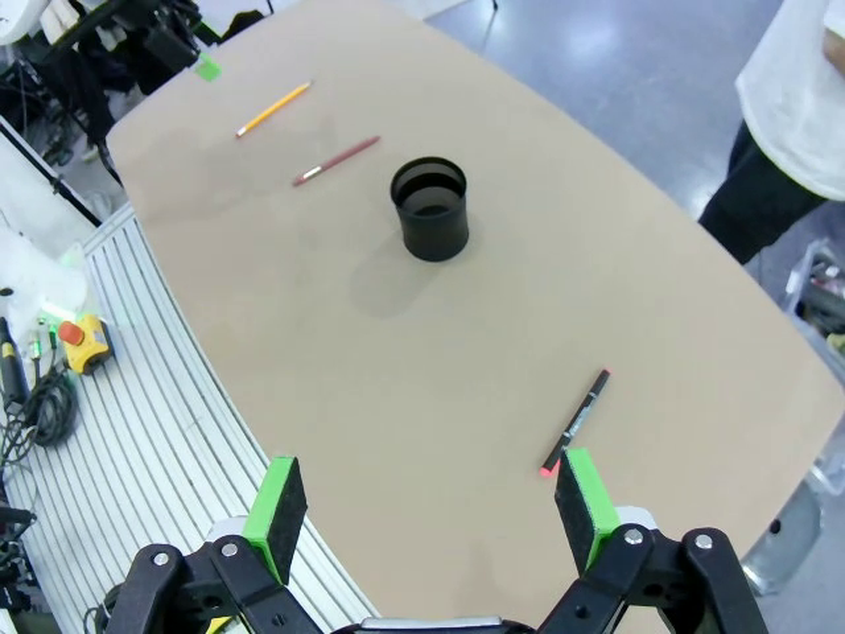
Someone behind the camera has a finger on the reddish-brown pen seen at [353, 151]. Should I tell them to slide it right or left to reach the black pen seen at [571, 428]?
Answer:
right
If a robot mixed up left and right and fetched what it thought was the left one of the reddish-brown pen seen at [353, 151] and the black pen seen at [571, 428] in this image, which would it bring, the reddish-brown pen seen at [353, 151] or the black pen seen at [571, 428]?
Answer:
the black pen
